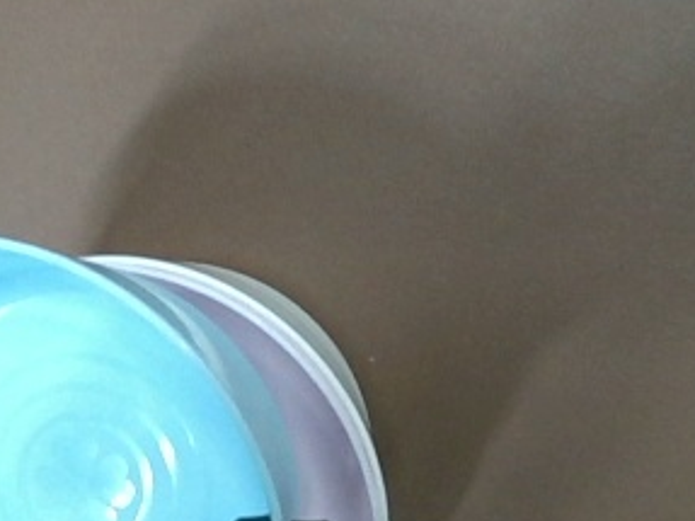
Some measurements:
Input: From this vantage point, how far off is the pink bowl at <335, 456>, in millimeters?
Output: 236
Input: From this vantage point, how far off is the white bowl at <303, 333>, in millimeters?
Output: 233
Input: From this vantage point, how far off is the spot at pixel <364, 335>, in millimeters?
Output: 241
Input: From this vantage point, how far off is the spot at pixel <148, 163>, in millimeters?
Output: 243
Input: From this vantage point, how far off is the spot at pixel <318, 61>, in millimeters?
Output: 229
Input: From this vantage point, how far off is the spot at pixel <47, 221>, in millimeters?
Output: 252
